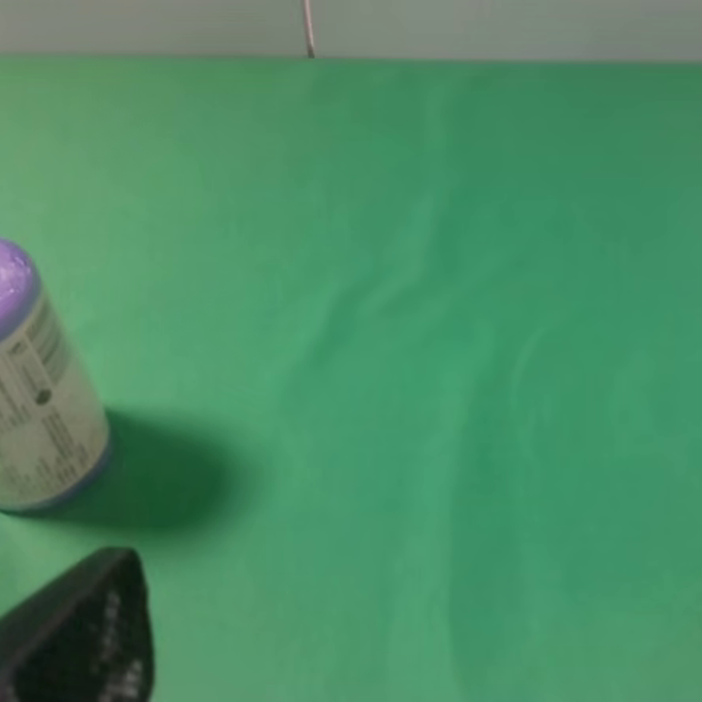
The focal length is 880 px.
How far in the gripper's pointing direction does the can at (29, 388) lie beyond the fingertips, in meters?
Approx. 0.216 meters.
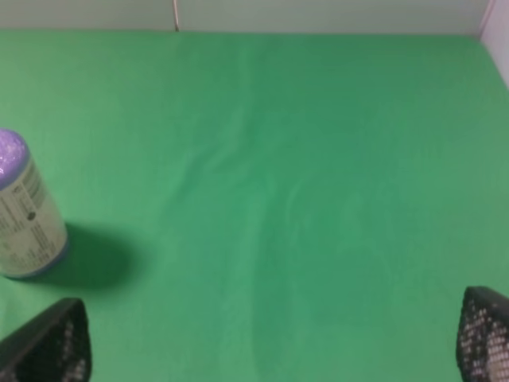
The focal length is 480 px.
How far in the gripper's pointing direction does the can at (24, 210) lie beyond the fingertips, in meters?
Approx. 0.216 meters.
